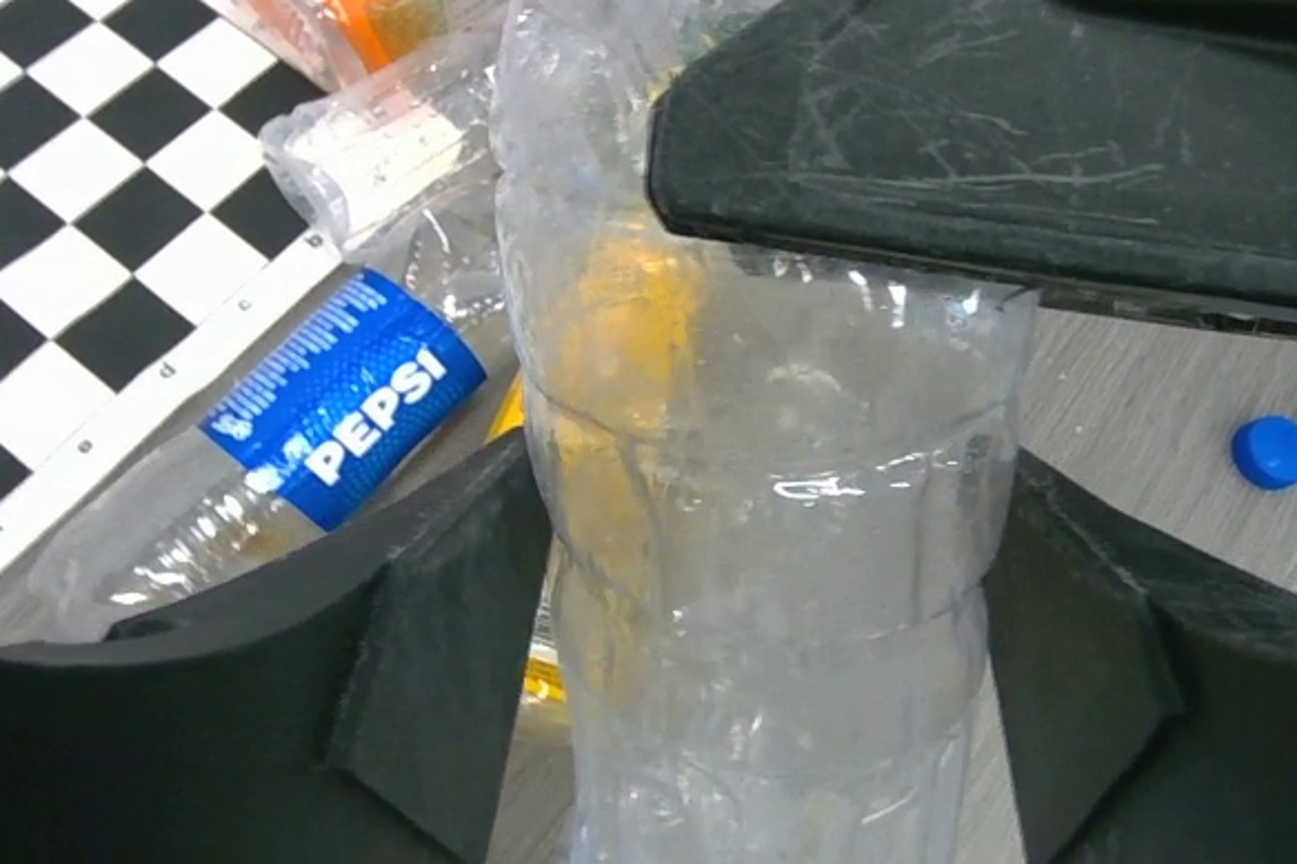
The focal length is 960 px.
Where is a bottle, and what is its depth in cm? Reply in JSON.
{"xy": [769, 392], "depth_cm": 10.0}
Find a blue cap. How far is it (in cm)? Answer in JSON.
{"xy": [1273, 451], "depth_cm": 39.7}
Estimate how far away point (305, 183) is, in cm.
34.9
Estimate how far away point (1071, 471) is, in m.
0.40
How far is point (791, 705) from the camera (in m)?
0.12
